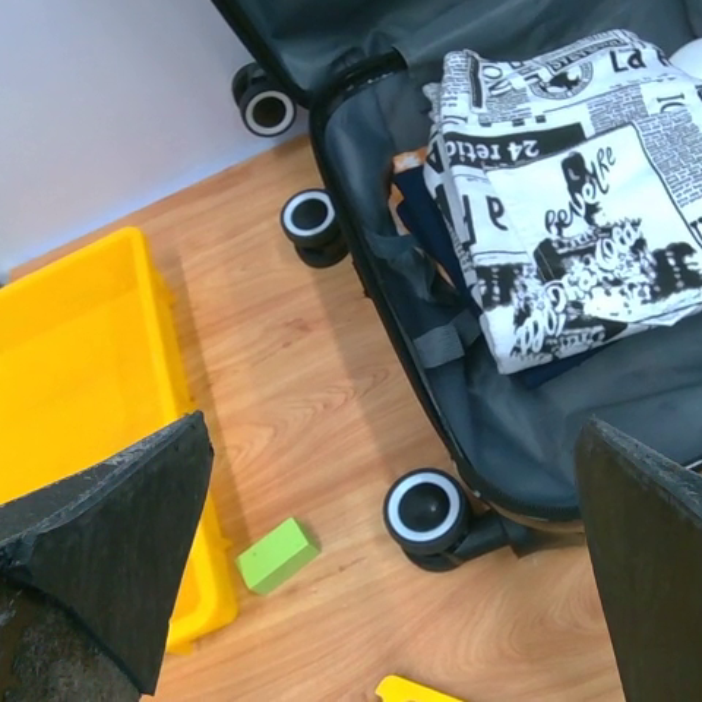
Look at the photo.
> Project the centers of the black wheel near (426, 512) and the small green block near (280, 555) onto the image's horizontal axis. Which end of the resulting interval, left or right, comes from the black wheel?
right
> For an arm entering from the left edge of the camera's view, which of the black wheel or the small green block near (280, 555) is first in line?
the small green block
